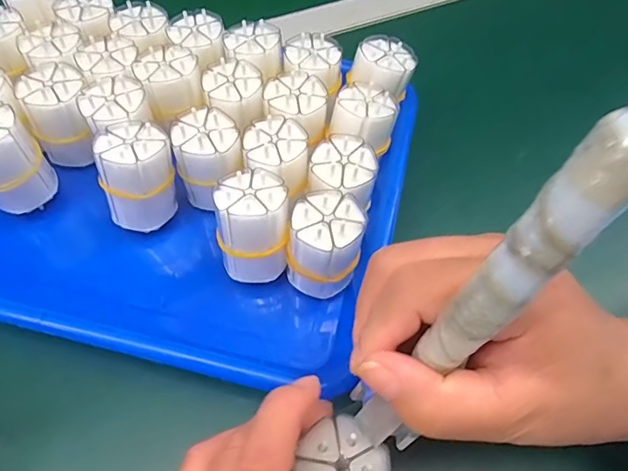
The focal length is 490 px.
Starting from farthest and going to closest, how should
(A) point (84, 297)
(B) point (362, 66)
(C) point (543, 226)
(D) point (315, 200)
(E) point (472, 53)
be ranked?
(E) point (472, 53) → (B) point (362, 66) → (A) point (84, 297) → (D) point (315, 200) → (C) point (543, 226)

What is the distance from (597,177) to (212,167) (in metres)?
0.214

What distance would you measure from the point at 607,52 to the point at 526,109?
21.3cm

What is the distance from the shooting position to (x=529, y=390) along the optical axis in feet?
0.541

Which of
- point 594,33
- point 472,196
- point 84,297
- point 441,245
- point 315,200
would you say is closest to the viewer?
point 441,245

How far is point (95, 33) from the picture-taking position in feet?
1.058

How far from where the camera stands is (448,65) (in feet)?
3.736

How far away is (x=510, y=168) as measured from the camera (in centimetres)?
119.8

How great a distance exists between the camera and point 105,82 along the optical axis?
0.297 metres

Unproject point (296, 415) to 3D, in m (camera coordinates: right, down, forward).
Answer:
(-0.006, 0.064, 0.174)

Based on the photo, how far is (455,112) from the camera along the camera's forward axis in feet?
3.884

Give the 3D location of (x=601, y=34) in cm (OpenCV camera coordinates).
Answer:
(50.7, -35.5, 86.3)

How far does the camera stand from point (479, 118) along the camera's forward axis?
3.813 feet

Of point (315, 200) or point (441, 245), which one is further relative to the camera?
point (315, 200)

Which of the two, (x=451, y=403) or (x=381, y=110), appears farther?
(x=381, y=110)

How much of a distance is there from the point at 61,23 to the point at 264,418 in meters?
0.296

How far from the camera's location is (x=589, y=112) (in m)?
0.959

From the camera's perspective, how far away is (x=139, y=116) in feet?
0.945

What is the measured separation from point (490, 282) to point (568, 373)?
5.6 centimetres

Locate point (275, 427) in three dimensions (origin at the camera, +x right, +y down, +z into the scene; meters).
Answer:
(-0.013, 0.067, 0.170)

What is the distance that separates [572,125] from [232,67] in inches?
36.15

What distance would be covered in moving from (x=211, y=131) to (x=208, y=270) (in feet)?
0.290

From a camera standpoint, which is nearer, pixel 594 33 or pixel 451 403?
pixel 451 403
